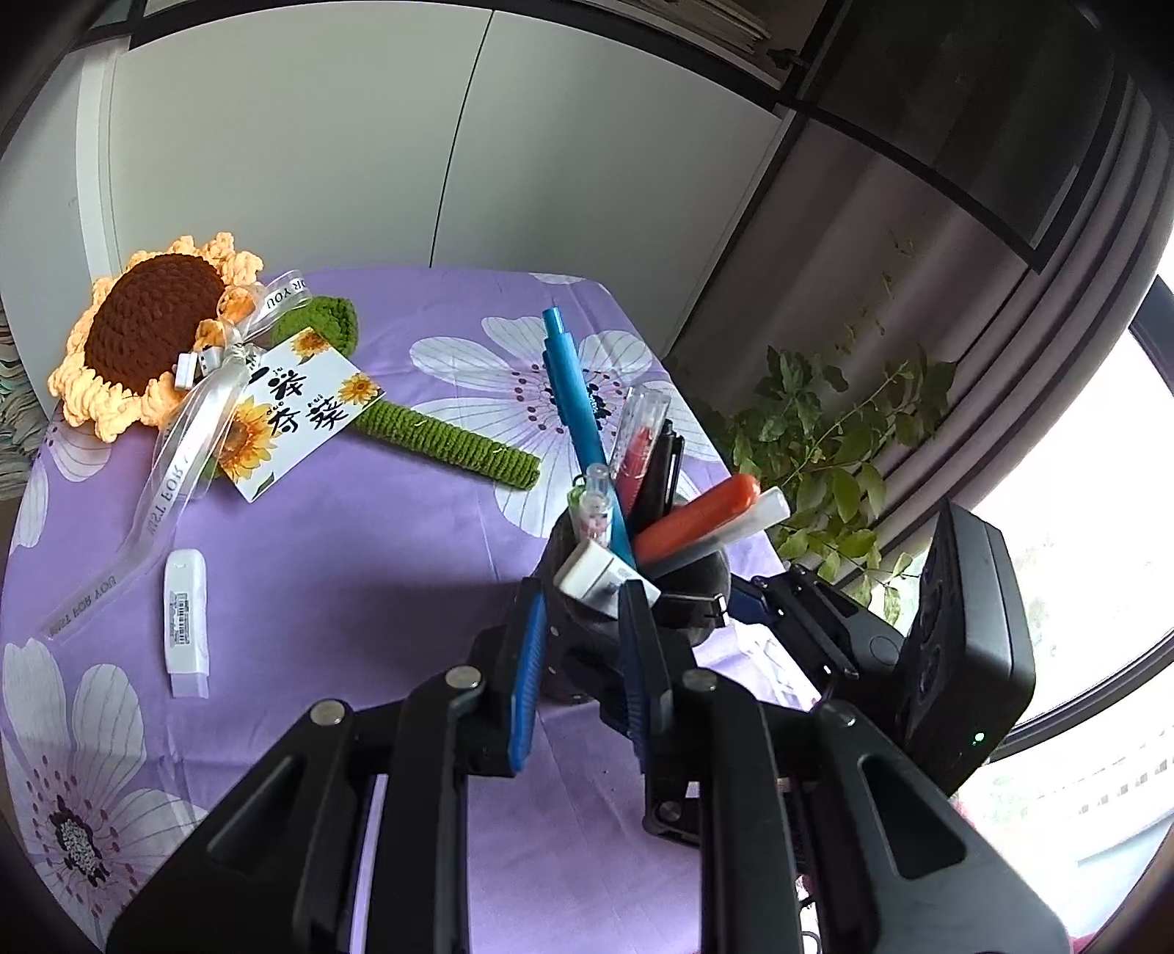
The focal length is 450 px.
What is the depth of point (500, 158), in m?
0.500
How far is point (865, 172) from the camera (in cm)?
51.2
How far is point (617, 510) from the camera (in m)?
0.162
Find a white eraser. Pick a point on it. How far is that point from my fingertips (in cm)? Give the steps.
Where the fingertips would meet: at (588, 597), depth ≈ 13.1 cm
White eraser: at (593, 574), depth ≈ 13.4 cm
Forward = object depth − fingertip depth = 13.4 − 13.1 = 0.3 cm
Right of the fingertips ≈ 0.1 cm
Down from the fingertips ≈ -0.6 cm
Straight-line distance = √(forward² + right² + down²) = √(0.3² + 0.1² + (-0.6)²) = 0.7 cm
